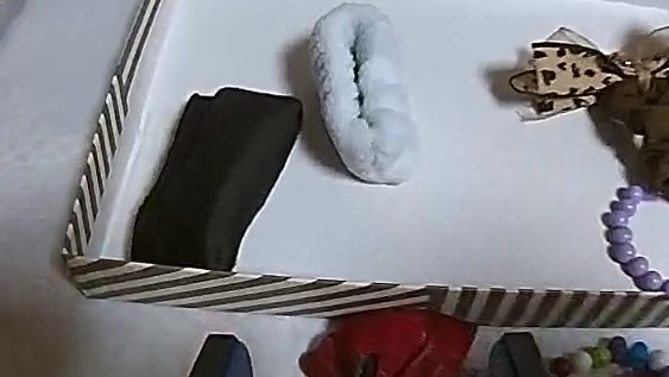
**If the box drawn around the pale blue scrunchie at (370,107) is expanded until it covers the brown scrunchie at (645,87) too, which vertical edge of the box stays where it was, the left or right one?**
Left.

**Which would a vertical shutter slit moving right-to-left across the frame expose last, the pale blue scrunchie at (370,107) or the brown scrunchie at (645,87)?**
The pale blue scrunchie.

